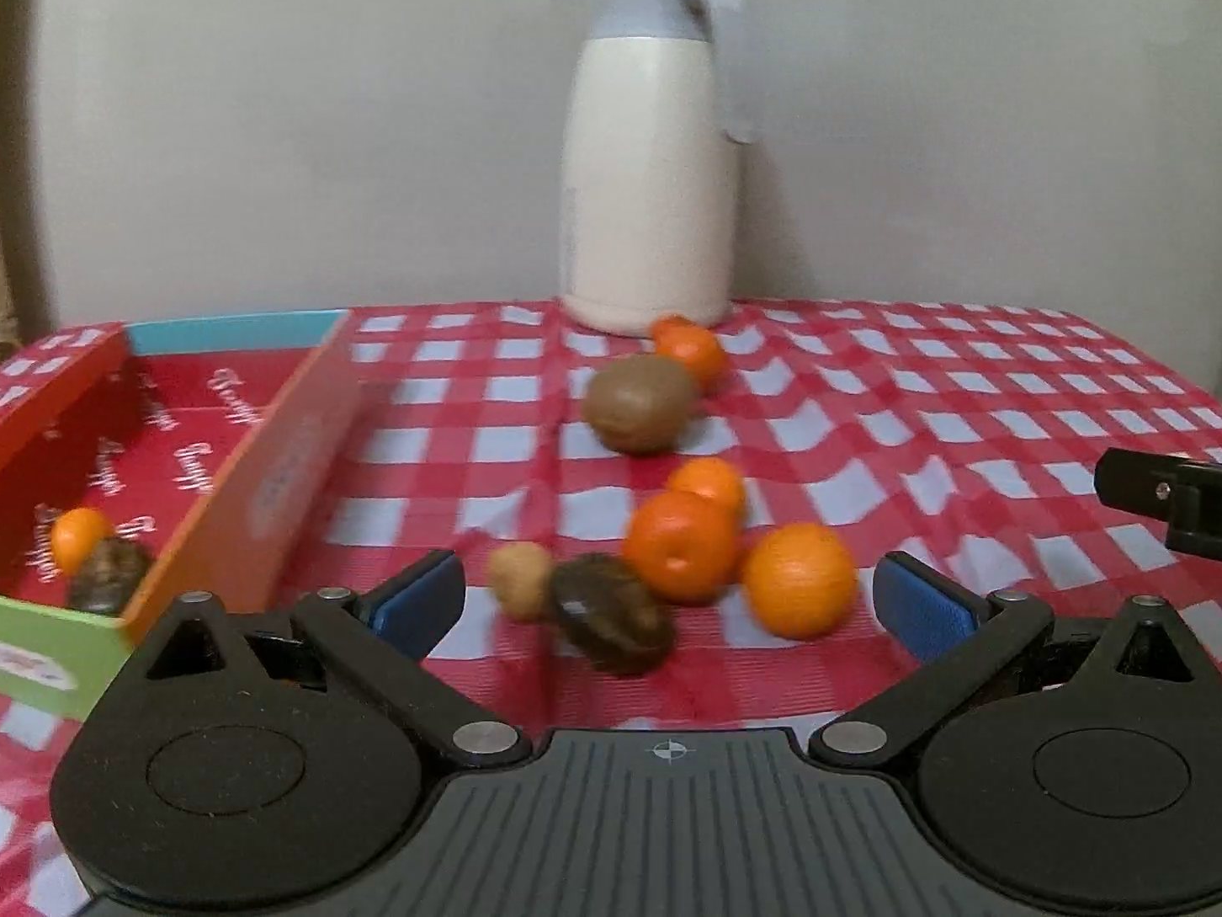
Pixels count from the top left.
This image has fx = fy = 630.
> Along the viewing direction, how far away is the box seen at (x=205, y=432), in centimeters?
About 28.9 cm
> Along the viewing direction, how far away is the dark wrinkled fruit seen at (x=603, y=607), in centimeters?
About 17.2 cm
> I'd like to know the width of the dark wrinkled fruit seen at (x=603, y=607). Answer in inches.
About 1.1 in
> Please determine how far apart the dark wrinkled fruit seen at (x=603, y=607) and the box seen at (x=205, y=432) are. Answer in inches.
About 10.8 in
